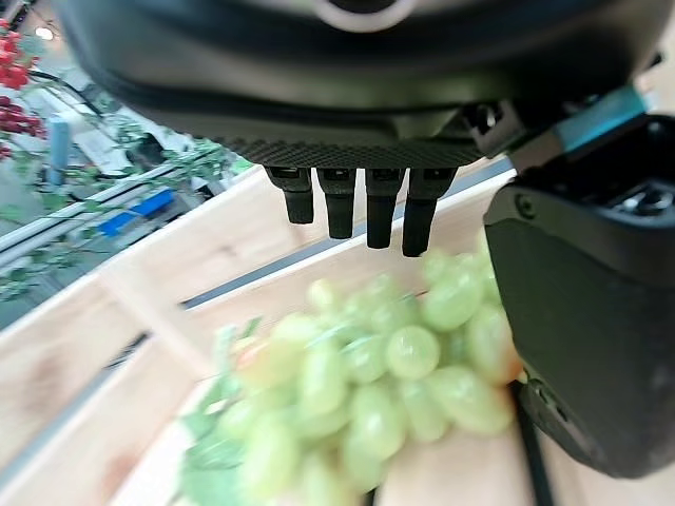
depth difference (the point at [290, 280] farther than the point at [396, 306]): 10.6 cm
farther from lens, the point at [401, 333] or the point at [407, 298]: The point at [407, 298]
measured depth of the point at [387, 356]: 13.3 cm
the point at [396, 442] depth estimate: 13.3 cm
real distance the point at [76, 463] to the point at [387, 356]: 27.4 cm
